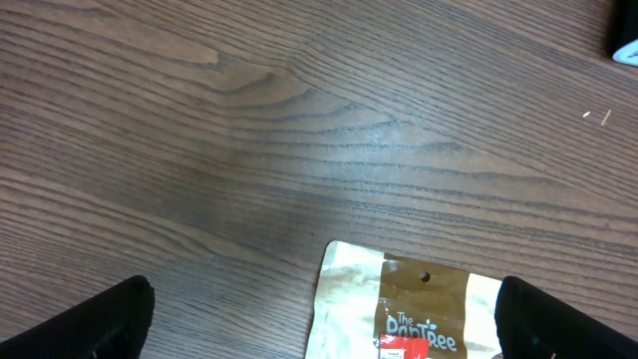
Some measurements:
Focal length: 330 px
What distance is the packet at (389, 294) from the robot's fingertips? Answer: Approx. 6.6 inches.
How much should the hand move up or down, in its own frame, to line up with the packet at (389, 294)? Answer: Down 4.5 inches.
